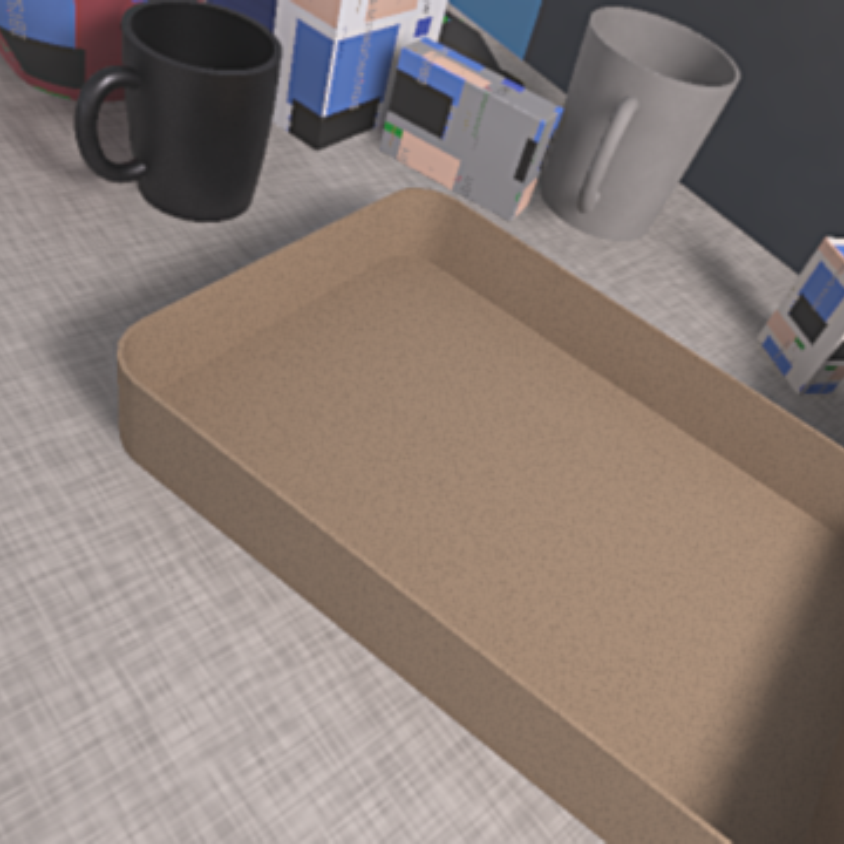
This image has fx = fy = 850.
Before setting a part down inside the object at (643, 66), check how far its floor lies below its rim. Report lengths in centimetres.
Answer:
10.8
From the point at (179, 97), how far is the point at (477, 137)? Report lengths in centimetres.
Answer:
18.4
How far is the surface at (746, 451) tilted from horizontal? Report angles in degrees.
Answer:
90
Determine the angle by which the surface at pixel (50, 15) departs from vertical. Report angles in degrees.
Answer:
21
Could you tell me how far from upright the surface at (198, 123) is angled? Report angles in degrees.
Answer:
2
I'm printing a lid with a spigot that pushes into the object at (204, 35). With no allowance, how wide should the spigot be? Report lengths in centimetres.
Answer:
6.6
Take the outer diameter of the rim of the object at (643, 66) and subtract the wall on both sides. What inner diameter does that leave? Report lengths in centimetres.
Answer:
9.2
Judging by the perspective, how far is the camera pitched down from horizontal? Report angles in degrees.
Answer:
45
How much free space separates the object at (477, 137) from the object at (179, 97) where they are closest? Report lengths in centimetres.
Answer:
9.4
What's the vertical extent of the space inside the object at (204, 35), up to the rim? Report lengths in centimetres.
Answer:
8.3
